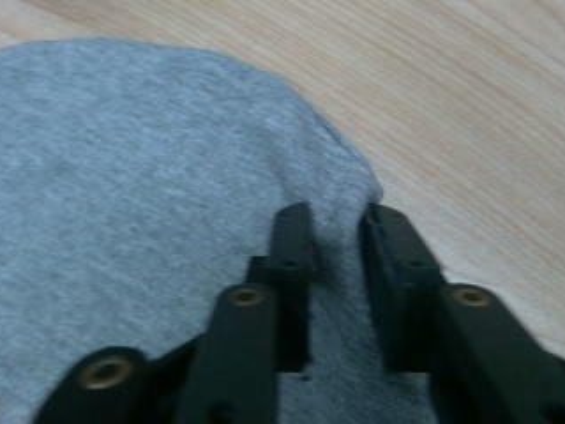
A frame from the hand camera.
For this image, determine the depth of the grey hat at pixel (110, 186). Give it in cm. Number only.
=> 11.9
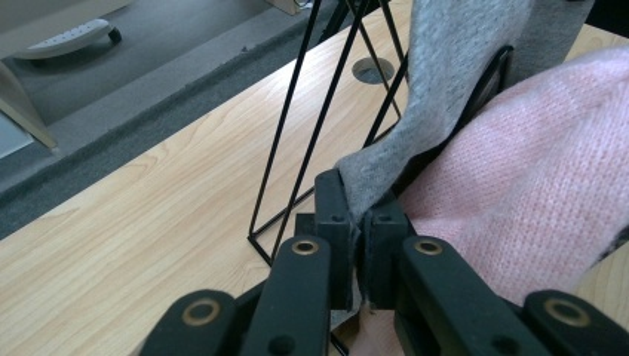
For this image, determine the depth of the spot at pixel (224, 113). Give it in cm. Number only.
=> 35.3
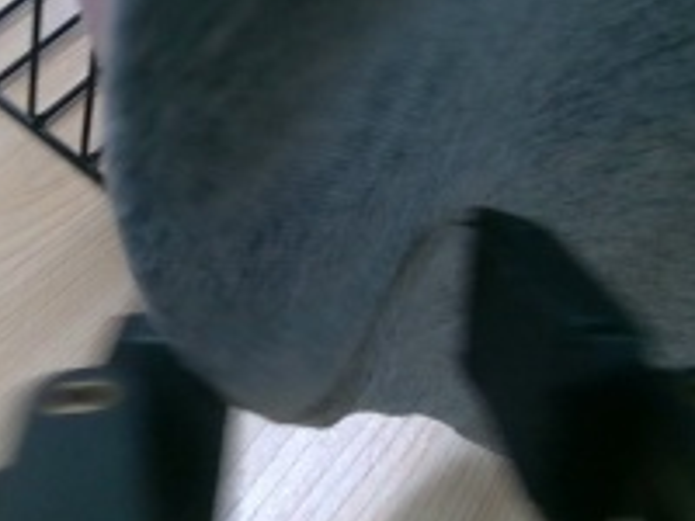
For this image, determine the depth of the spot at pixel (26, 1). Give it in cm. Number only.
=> 33.0
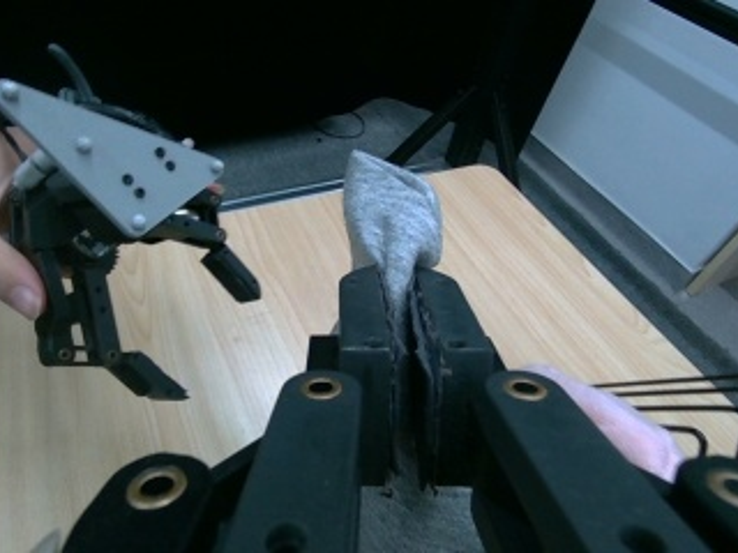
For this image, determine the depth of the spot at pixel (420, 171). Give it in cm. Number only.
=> 174.1
